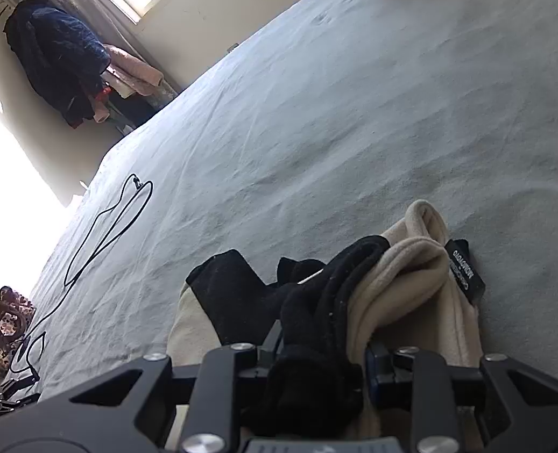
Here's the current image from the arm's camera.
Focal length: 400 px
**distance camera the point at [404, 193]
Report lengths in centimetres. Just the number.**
26.6

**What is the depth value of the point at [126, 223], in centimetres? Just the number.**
77.4

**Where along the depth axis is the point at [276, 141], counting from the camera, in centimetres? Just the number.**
48.7

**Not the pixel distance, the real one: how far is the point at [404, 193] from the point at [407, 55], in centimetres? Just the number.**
21.8

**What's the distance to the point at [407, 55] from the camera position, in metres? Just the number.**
0.397

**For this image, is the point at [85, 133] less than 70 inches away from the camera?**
no

